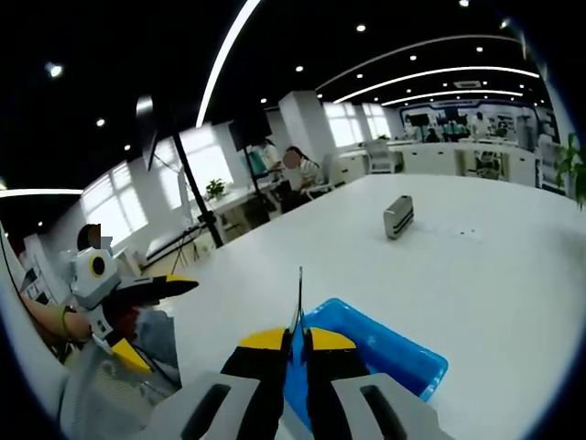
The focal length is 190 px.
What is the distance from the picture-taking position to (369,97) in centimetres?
478.4

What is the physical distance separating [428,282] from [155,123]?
0.815 meters

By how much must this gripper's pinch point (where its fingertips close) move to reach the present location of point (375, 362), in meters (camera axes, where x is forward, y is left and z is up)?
(0.047, -0.088, -0.084)

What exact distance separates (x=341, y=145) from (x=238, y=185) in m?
3.202

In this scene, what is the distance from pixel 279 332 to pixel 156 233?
14.362ft

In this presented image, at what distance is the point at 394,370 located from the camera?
0.497 ft

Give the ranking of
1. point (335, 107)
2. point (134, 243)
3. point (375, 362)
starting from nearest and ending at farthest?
point (375, 362) < point (134, 243) < point (335, 107)

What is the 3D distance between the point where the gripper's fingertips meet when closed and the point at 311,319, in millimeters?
103

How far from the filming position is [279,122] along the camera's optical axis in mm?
4305

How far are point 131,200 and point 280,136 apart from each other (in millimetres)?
3812

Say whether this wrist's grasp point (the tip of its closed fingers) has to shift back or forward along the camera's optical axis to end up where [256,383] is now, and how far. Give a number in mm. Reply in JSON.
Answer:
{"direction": "back", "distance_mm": 76}

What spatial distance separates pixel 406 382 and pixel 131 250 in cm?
469.5

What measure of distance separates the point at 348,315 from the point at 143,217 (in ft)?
14.389

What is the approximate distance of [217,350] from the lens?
257mm

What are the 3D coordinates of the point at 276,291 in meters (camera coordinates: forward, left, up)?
(0.368, 0.036, -0.110)

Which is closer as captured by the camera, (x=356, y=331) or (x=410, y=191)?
(x=356, y=331)

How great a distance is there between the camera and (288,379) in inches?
7.16

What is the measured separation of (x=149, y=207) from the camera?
3.169m

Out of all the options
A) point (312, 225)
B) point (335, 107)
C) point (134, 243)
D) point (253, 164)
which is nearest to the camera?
point (312, 225)

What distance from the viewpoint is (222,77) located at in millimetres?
2230

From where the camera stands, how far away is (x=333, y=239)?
492 mm

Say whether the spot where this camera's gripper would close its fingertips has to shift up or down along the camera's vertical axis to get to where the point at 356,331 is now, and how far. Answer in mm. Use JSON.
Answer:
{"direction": "down", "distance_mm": 55}

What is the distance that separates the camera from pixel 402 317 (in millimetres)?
219

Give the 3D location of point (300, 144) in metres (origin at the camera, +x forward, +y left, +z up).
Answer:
(3.818, -0.116, 1.941)

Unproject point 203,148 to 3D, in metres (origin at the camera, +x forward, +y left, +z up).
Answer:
(3.638, 2.031, 1.910)

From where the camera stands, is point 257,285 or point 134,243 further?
point 134,243

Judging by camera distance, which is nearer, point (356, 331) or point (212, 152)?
point (356, 331)
